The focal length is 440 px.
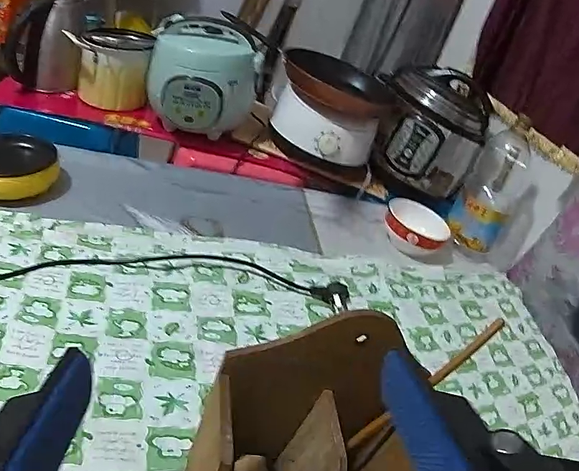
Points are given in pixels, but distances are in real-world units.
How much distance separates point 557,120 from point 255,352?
33.37 inches

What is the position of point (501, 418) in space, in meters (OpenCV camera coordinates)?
(0.272, 0.226, 0.475)

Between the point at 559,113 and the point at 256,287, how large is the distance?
2.372 ft

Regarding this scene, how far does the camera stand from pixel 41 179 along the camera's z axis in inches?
21.19

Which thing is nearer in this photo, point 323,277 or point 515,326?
point 323,277

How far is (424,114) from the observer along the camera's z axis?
0.876 metres

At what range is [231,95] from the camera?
78.1cm

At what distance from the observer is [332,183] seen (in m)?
0.919

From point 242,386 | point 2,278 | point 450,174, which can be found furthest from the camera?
point 450,174

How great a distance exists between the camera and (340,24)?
207.2 centimetres

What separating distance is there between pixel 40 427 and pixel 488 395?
1.828 ft

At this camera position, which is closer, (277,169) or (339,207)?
(339,207)

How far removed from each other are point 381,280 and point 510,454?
0.571 m

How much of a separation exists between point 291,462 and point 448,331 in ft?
1.265

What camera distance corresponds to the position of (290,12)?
2.055 metres

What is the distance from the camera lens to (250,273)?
557 millimetres

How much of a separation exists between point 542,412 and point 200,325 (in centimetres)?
47.6

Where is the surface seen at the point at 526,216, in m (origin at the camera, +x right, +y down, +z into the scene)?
(0.521, -0.041, 0.867)

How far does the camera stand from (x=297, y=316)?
522 millimetres

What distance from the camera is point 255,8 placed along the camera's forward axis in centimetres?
208.4

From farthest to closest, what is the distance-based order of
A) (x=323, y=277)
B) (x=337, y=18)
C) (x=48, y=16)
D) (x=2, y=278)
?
(x=337, y=18), (x=48, y=16), (x=323, y=277), (x=2, y=278)

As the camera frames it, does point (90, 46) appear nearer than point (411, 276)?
No

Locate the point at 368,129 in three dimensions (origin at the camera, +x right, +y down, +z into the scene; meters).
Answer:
(0.163, -0.214, 0.875)
